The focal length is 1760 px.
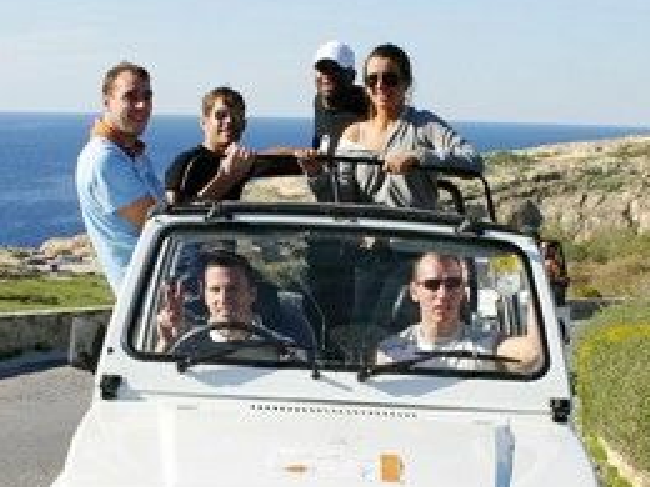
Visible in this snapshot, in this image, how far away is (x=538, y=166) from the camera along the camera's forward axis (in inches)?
2841

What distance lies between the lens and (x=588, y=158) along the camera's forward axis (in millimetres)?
73441

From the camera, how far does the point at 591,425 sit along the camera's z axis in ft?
43.9

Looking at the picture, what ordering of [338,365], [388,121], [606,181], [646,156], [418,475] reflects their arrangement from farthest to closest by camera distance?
[646,156]
[606,181]
[388,121]
[338,365]
[418,475]

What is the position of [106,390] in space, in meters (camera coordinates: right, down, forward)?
(-0.71, 0.48, 5.72)

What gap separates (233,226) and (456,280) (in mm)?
811

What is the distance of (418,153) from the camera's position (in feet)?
23.2

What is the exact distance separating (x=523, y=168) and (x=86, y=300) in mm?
34274

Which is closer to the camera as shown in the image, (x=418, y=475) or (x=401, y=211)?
(x=418, y=475)

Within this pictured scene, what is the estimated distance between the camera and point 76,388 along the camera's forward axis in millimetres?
19394

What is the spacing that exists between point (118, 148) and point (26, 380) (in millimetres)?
12907

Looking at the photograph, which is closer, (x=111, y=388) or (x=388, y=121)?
(x=111, y=388)

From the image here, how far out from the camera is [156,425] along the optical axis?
533 centimetres

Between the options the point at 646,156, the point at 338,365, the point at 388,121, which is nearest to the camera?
the point at 338,365

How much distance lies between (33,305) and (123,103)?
3054 centimetres

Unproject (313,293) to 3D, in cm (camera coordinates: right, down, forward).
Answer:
(-4, 18, 620)

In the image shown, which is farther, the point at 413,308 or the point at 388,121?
the point at 388,121

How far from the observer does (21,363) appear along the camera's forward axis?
22.5 m

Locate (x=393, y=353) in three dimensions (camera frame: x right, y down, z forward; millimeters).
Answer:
(236, 378, 6055)

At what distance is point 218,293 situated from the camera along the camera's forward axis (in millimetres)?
6068

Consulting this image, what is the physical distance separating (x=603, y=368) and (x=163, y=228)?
23.5ft

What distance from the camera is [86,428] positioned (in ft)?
17.6

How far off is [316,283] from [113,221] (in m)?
1.54
